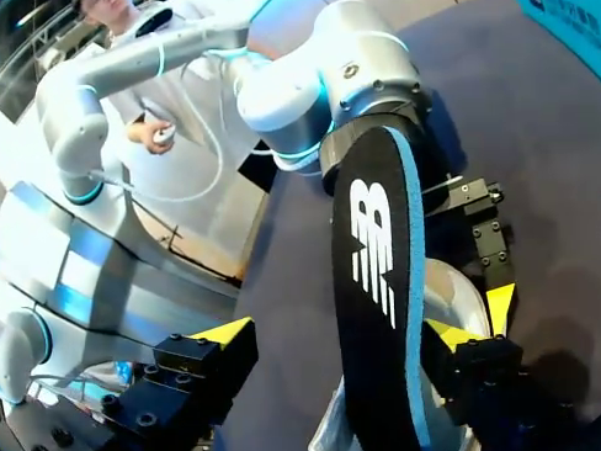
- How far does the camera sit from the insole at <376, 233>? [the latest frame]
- 9.6 cm
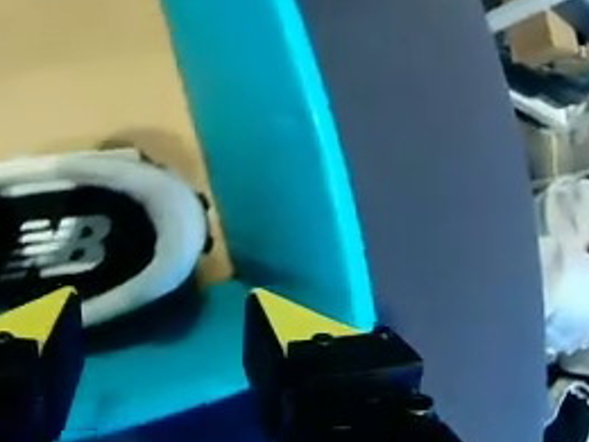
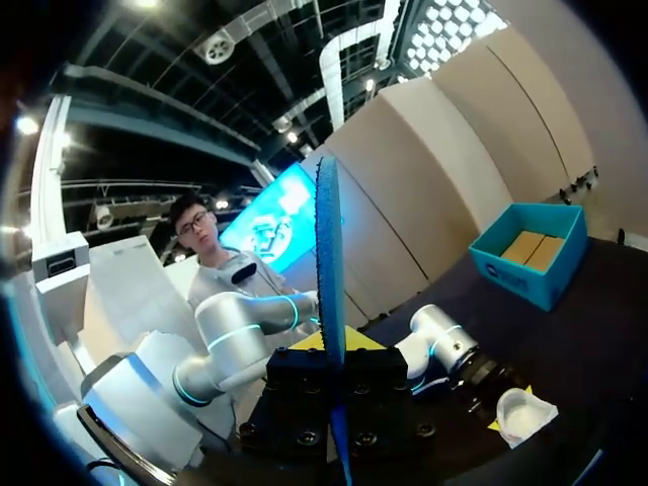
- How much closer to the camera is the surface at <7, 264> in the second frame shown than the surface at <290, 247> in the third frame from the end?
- 21.8 cm
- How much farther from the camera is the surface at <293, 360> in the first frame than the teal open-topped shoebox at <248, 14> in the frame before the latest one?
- 11.3 cm
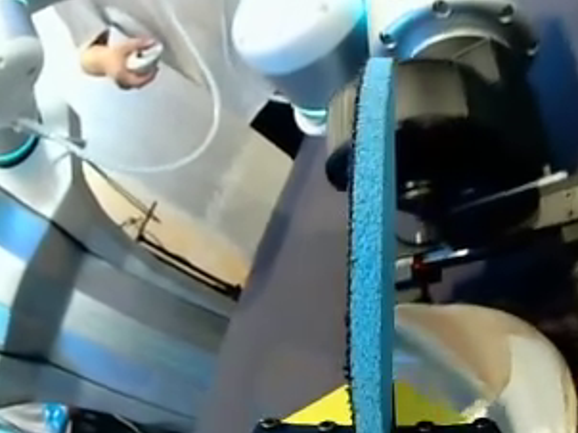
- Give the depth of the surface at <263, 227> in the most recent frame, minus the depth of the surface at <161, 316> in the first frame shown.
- 194.8 cm
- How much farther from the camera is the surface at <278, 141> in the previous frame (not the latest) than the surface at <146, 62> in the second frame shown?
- 611.7 cm
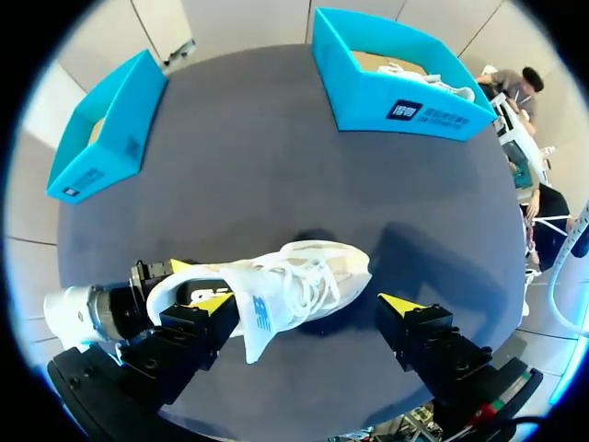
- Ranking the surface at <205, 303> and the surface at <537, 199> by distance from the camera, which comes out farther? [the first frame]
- the surface at <205, 303>
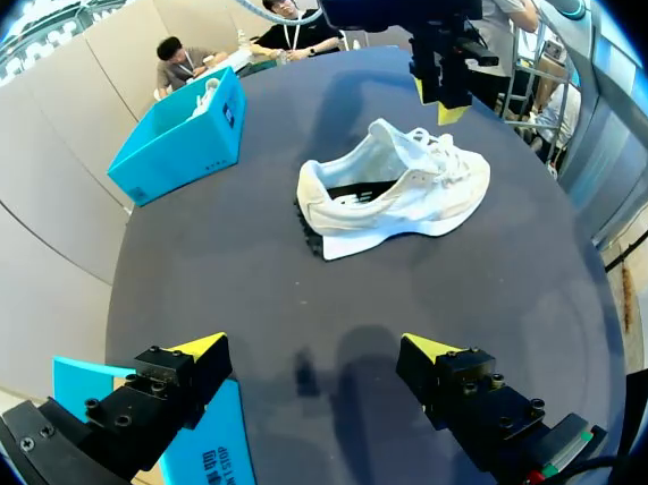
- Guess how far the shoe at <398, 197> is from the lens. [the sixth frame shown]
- 24.1 cm
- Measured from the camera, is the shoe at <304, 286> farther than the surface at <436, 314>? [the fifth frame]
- yes
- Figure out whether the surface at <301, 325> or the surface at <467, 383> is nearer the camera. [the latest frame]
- the surface at <467, 383>
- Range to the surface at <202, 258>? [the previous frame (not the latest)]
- 27.1 cm
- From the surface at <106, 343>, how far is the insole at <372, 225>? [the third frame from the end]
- 72.8 cm
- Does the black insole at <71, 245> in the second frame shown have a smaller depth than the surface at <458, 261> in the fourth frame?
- no
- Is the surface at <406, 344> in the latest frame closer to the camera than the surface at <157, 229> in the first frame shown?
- yes
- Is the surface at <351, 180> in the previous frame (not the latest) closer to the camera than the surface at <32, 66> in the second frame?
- no
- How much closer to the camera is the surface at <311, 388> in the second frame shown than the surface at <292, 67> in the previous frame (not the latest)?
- 24.9 cm
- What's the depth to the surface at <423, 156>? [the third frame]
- 148.6 cm
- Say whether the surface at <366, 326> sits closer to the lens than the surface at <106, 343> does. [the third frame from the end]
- yes
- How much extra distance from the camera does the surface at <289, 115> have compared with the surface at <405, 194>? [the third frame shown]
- 383.7 cm
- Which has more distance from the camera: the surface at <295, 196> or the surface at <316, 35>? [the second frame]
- the surface at <316, 35>
